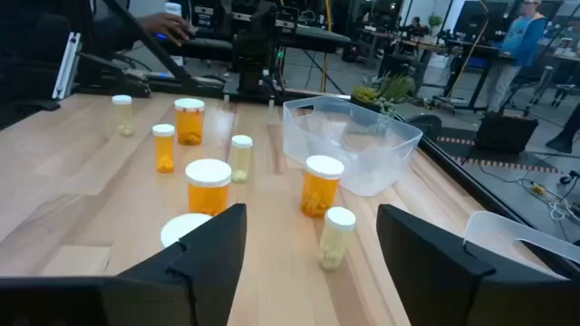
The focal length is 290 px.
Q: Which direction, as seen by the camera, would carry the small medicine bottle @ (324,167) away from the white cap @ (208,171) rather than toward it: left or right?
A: right
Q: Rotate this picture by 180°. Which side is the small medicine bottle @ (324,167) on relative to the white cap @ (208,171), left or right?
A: left
